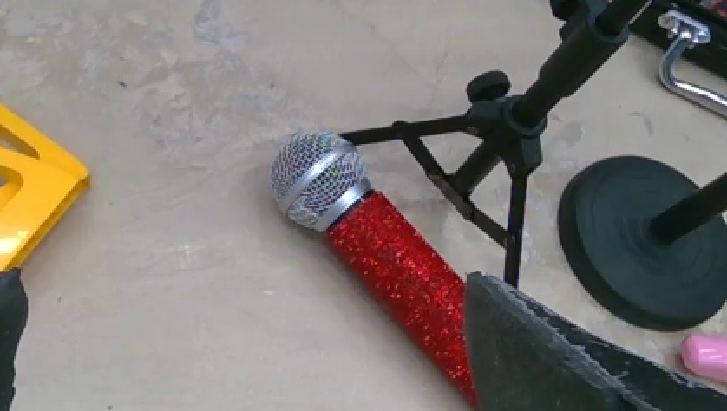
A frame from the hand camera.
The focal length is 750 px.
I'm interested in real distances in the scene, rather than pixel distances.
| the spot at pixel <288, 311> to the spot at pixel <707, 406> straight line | 31.1 cm |
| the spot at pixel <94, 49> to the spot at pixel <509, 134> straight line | 23.9 cm |
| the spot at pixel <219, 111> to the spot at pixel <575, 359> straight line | 35.1 cm |
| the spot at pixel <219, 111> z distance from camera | 42.5 cm |
